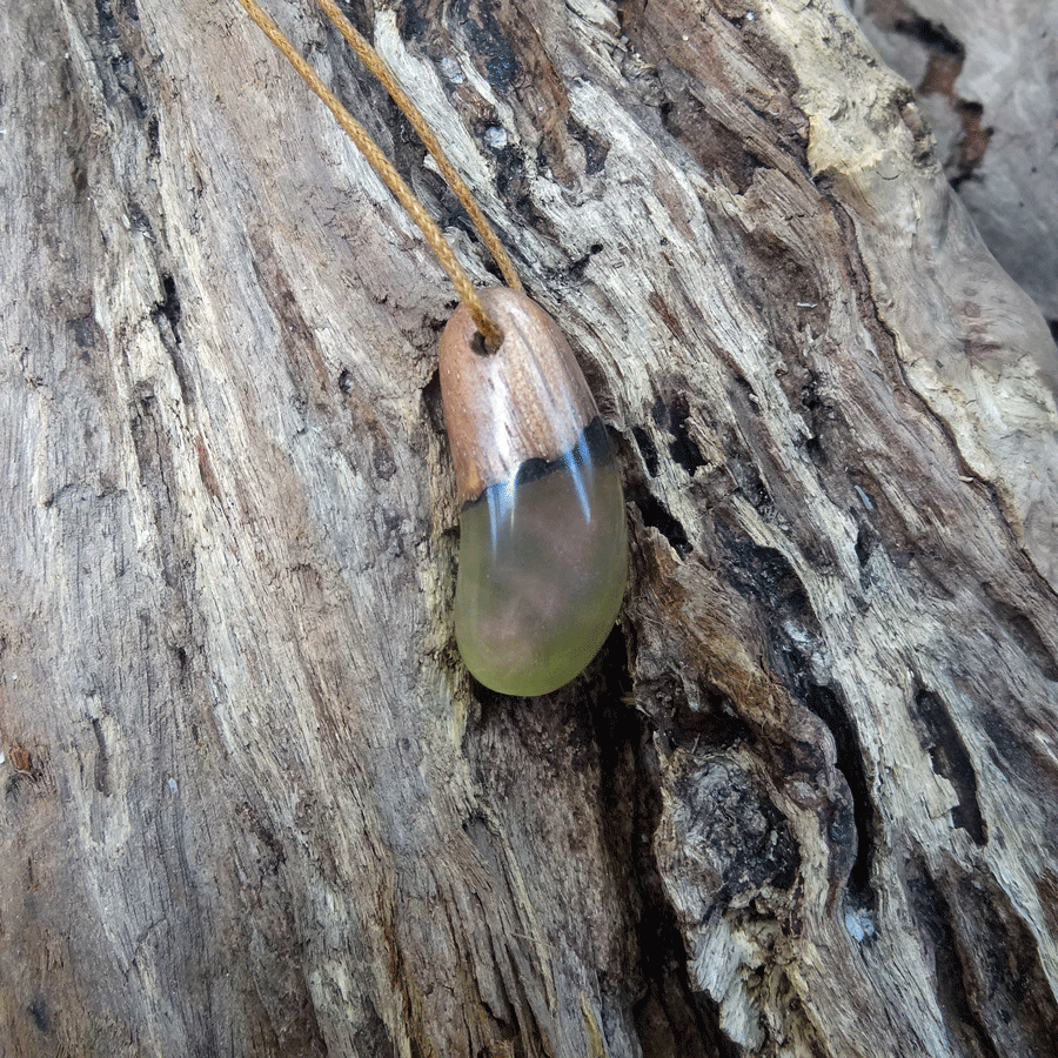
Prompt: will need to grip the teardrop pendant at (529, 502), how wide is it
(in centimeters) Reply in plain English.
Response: Measured across, the teardrop pendant at (529, 502) comes to 1.6 centimetres.

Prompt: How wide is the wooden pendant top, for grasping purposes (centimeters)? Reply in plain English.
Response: A grasp on the wooden pendant top requires a jaw opening of about 1.6 centimetres.

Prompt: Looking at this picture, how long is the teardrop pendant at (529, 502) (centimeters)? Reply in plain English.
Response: The real-world length of the teardrop pendant at (529, 502) comes to approximately 4.1 centimetres.

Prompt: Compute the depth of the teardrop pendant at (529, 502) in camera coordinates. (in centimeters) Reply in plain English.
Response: The teardrop pendant at (529, 502) lies at roughly 11.4 centimetres from the camera.

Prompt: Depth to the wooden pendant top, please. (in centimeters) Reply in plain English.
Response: The wooden pendant top sits 11.4 centimetres from the camera.

